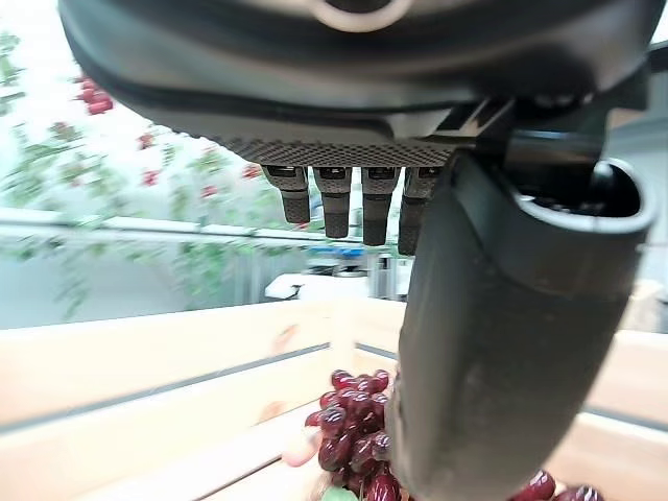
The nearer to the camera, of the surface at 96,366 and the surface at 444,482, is the surface at 444,482.
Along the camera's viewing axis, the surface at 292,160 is 0.09 metres out.
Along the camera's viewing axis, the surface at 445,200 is 0.06 metres out.
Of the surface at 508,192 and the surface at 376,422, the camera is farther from the surface at 376,422.
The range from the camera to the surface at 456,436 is 0.07 metres.
